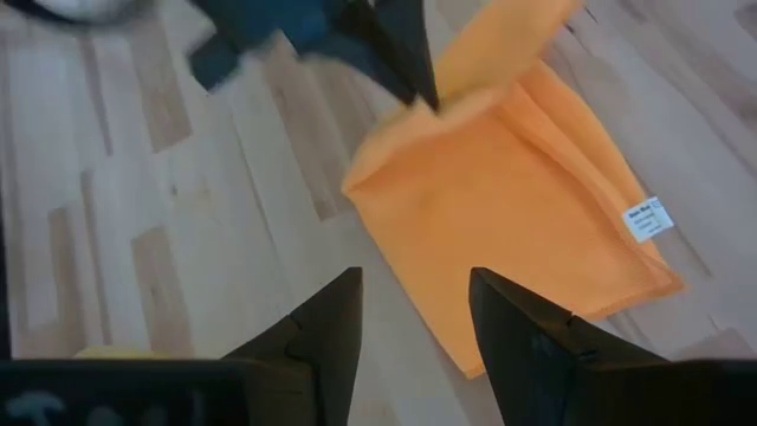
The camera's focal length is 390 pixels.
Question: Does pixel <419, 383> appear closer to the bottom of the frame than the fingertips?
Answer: Yes.

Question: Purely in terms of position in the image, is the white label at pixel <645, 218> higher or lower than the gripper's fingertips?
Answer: Higher.

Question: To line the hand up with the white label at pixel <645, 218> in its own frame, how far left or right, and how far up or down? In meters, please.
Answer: 0.166 meters right, then 0.035 meters down.

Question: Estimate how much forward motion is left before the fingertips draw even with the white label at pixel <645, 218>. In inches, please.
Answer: 5.6 inches.

